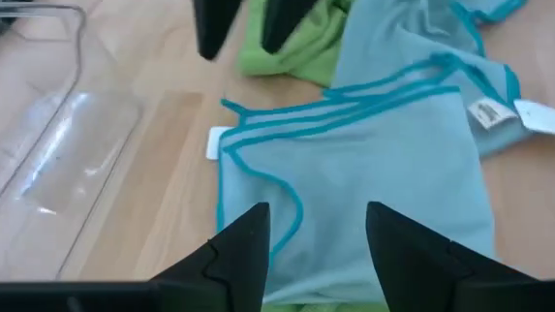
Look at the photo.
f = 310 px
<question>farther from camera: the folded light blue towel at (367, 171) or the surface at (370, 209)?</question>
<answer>the folded light blue towel at (367, 171)</answer>
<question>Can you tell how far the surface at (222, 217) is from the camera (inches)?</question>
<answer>approx. 10 inches</answer>
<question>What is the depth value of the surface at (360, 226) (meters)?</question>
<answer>approx. 0.23 meters</answer>
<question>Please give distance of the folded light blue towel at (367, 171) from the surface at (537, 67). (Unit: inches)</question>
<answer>approx. 8 inches</answer>
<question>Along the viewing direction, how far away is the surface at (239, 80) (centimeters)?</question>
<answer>approx. 34 centimeters</answer>
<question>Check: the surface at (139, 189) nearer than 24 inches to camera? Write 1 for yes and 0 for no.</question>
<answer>1</answer>
